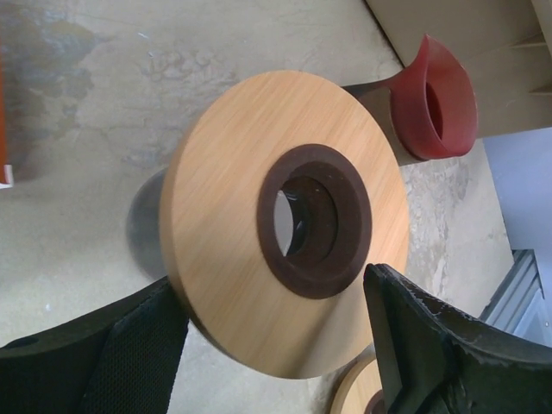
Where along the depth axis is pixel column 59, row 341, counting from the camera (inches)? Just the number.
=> 3.0
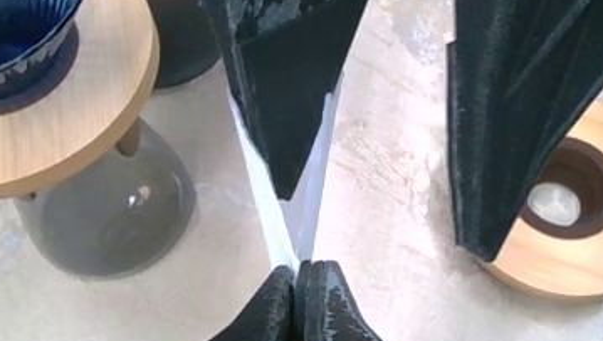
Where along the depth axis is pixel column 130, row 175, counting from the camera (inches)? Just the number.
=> 14.5
